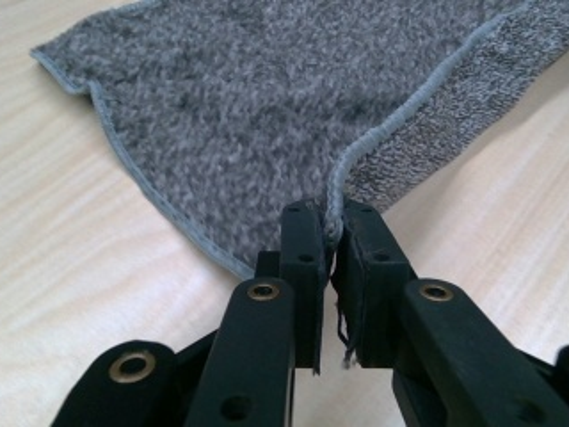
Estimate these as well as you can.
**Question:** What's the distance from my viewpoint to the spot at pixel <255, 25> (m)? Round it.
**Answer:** 0.24 m

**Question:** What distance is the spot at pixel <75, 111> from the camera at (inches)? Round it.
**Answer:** 8 in

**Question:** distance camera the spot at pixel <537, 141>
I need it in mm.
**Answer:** 189 mm

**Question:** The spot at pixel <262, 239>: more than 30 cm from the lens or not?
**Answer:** nope

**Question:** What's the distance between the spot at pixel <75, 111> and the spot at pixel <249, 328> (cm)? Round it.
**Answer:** 19 cm

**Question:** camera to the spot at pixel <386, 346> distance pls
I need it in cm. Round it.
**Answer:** 8 cm

